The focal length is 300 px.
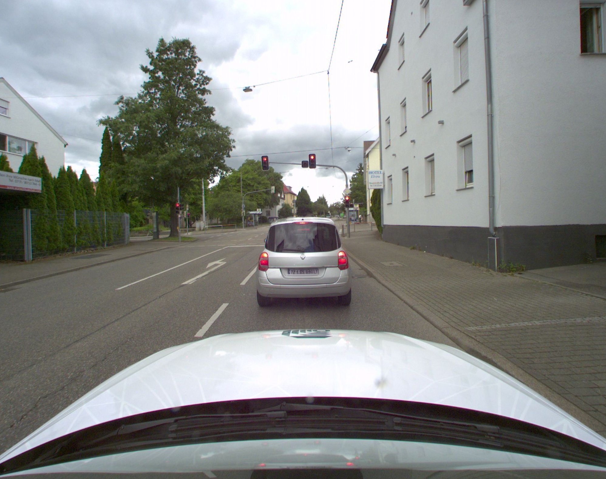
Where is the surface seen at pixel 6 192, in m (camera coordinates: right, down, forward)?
(-11.99, -1.89, 11.80)

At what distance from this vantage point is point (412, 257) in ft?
32.4

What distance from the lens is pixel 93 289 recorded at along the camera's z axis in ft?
23.6

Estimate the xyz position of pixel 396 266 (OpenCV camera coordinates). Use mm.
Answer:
(2658, 727, 8489)

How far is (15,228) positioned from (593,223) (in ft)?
63.9

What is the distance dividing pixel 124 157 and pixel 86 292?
78.5 feet

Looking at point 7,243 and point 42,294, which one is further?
point 7,243

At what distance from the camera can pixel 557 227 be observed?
699 centimetres

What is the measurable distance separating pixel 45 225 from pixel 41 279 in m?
5.12

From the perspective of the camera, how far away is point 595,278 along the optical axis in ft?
19.0

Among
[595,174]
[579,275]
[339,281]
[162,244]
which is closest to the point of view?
[339,281]

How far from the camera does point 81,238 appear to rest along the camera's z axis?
49.4 ft

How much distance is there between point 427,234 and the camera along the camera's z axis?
10957 millimetres

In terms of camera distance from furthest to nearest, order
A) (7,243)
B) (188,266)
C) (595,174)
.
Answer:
1. (7,243)
2. (188,266)
3. (595,174)

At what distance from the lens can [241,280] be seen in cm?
750

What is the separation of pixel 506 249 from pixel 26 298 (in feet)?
35.9

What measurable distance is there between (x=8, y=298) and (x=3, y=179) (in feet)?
20.8

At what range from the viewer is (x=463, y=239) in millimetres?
8617

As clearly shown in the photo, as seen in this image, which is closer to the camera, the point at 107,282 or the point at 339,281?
the point at 339,281

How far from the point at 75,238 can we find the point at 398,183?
16037 mm

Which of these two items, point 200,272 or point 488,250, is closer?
point 488,250

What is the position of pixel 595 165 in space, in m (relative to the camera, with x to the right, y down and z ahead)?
(6.94, -1.75, 6.93)

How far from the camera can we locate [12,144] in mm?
23592
